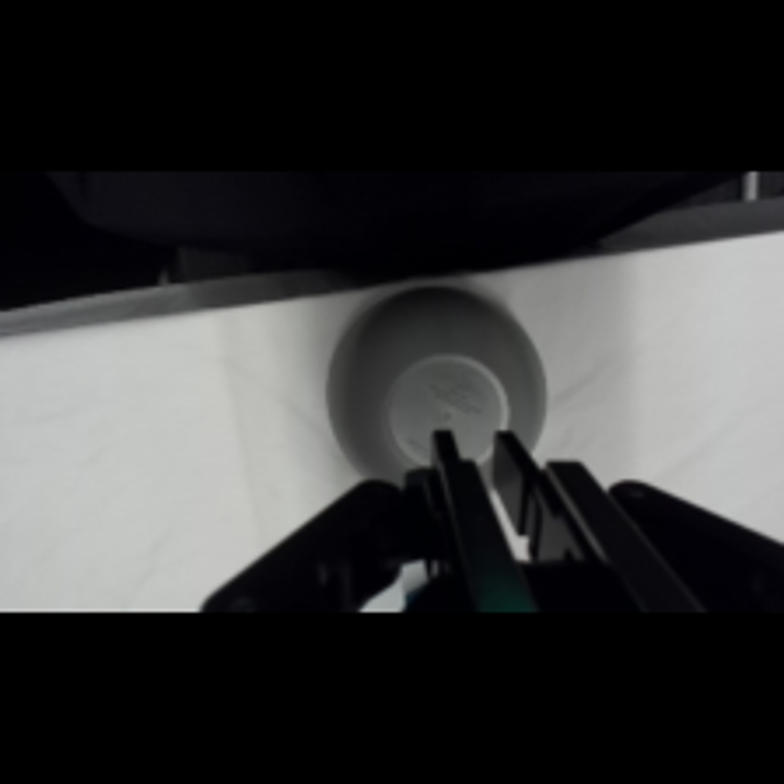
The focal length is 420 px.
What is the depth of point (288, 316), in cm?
32.5
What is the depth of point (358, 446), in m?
0.310
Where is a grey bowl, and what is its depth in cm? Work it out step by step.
Pixel: (421, 362)
Edge pixels: (331, 400), (537, 359)
Size in the image = sqrt((537 - 331)**2 + (400 - 359)**2) = 210 px
Real size ~ 15.2 cm
Depth = focal length * real size / size in the image = 420 * 15.2 / 210 = 30.4 cm
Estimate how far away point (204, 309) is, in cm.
32.4
